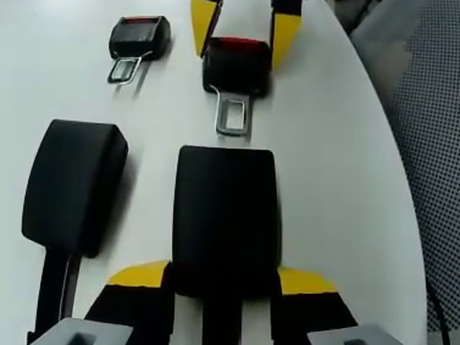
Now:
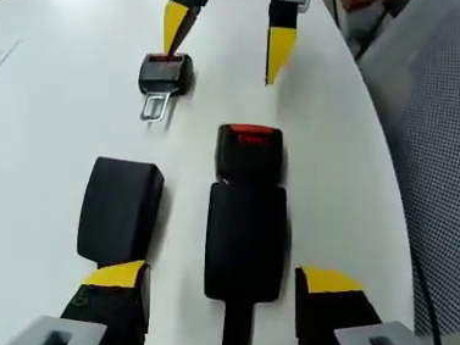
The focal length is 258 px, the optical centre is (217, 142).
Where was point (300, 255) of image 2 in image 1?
[294, 240]
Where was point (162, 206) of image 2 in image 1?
[125, 178]
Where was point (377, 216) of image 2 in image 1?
[381, 195]
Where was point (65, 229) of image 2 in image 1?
[16, 209]
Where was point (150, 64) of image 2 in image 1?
[123, 26]
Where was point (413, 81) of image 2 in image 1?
[409, 54]
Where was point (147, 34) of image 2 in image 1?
[124, 6]
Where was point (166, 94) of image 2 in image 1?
[138, 57]
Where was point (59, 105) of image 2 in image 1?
[25, 75]
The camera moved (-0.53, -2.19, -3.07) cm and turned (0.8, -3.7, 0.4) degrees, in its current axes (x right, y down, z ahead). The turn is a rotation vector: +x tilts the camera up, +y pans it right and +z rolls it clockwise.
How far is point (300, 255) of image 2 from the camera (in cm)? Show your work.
Same point in image 1: (294, 240)
Lens distortion: too large to triangulate
Depth ≈ 16.1 cm
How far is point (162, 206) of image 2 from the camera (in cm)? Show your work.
Same point in image 1: (125, 178)
Lens distortion: too large to triangulate
Depth ≈ 18.3 cm
